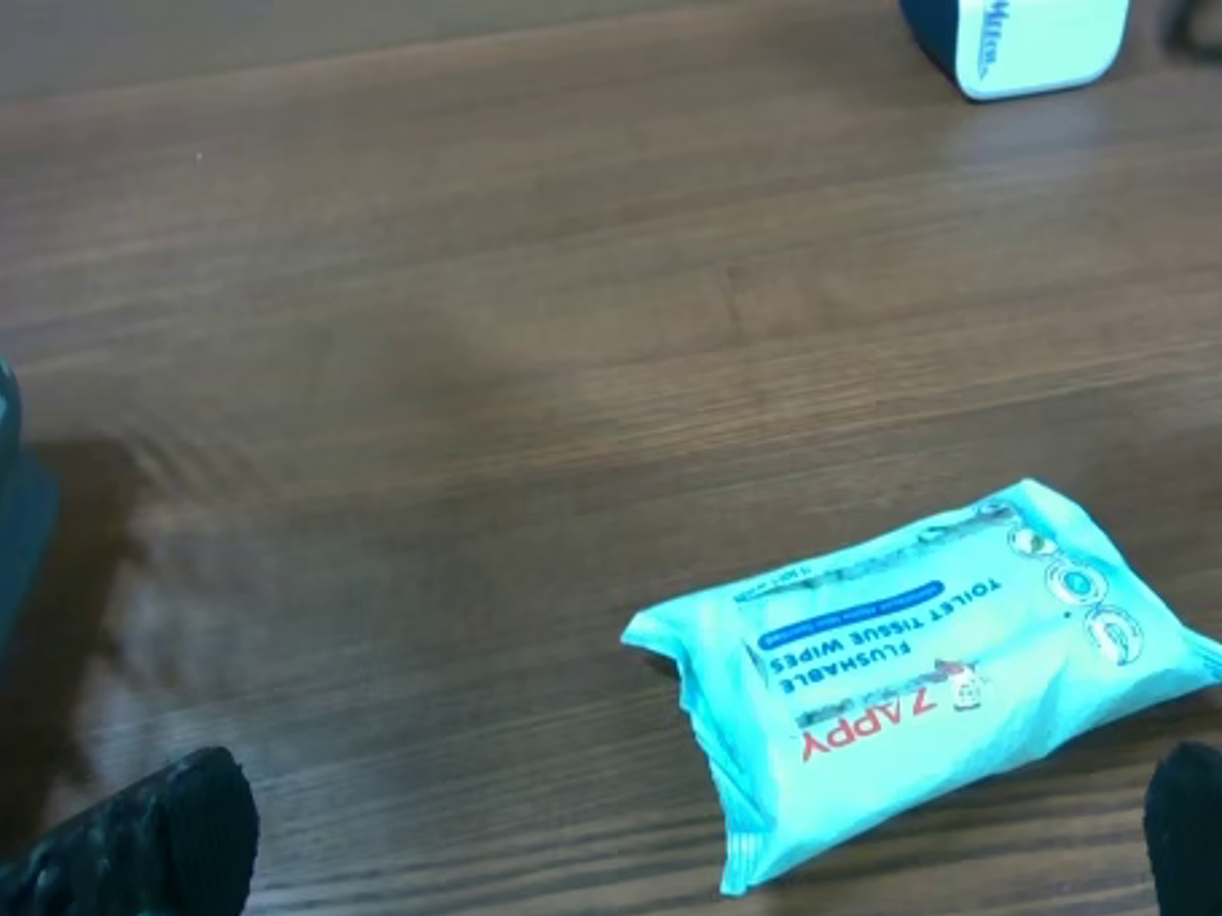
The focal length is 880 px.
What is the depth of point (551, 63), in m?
0.51
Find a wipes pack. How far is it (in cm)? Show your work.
Pixel: (903, 662)
Opposite edges: (702, 747), (1125, 562)
Size in pixels = √((1125 - 702)² + (747 - 562)²) = 462 px
True size ≈ 11.5 cm
Distance from the camera = focal length × true size / size in pixels = 880 × 11.5 / 462 = 21.9 cm
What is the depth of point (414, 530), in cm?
28.7
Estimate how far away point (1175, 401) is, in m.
0.30
